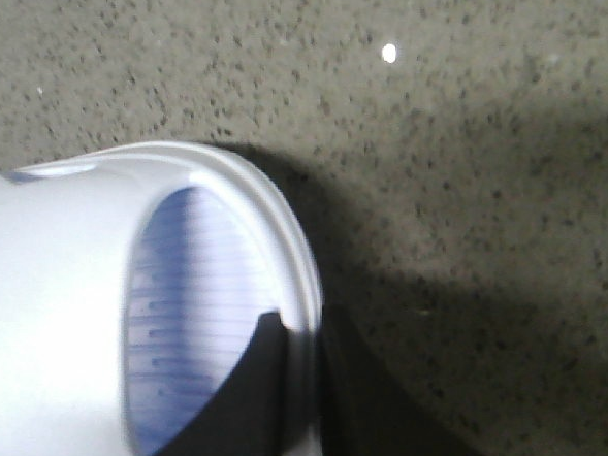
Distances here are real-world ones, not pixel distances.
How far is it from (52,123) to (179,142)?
0.084 m

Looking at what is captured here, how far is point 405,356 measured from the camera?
150mm

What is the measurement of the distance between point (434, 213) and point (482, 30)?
0.190 ft

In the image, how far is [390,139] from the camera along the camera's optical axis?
159mm

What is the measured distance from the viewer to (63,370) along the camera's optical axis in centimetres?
11.8

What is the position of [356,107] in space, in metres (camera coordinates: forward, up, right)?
(0.164, 0.039, 0.017)

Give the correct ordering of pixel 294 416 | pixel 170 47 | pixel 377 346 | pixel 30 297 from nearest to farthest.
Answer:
pixel 294 416
pixel 30 297
pixel 377 346
pixel 170 47

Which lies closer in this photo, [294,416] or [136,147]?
[294,416]

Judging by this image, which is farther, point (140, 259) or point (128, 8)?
point (128, 8)

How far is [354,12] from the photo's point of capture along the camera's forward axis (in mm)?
168

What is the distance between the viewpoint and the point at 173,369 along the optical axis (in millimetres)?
134

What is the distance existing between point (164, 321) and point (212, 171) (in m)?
0.042

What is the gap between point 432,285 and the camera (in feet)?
0.491

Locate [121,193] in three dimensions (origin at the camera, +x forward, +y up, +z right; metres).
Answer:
(0.130, 0.009, -0.047)

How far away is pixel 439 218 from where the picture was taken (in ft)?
0.496

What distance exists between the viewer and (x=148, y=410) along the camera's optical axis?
0.132 m

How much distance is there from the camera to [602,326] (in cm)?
13.4

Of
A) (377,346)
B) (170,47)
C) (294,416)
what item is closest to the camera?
(294,416)

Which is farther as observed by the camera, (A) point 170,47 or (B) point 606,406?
(A) point 170,47

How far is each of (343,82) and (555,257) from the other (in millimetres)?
84

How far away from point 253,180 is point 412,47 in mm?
72

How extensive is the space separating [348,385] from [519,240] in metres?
0.084

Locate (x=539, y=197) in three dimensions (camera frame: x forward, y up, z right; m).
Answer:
(0.143, 0.009, 0.066)
